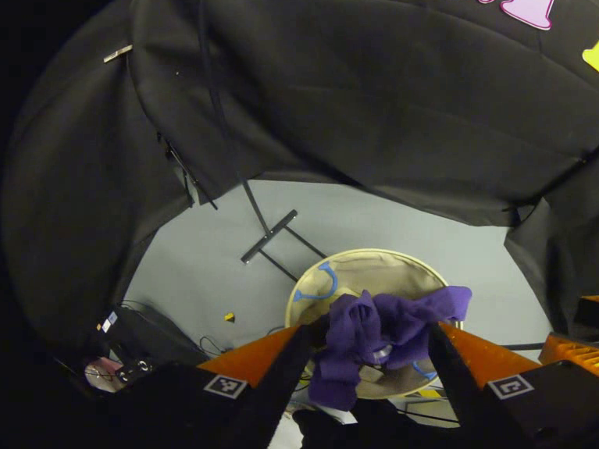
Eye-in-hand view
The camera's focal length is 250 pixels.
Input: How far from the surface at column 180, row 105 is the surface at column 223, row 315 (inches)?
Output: The straight-line distance between the surface at column 223, row 315 and the surface at column 180, row 105 is 35.4 in.
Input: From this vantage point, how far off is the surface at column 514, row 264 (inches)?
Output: In camera coordinates, the surface at column 514, row 264 has a depth of 31.8 in.
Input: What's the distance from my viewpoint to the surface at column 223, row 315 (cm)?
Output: Along the camera's viewing axis, the surface at column 223, row 315 is 91.9 cm out.
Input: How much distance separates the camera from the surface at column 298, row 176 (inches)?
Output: From where the picture was taken, the surface at column 298, row 176 is about 44.6 in away.
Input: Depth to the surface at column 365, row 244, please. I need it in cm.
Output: From the lens, the surface at column 365, row 244 is about 98.2 cm away.
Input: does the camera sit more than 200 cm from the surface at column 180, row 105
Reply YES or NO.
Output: NO
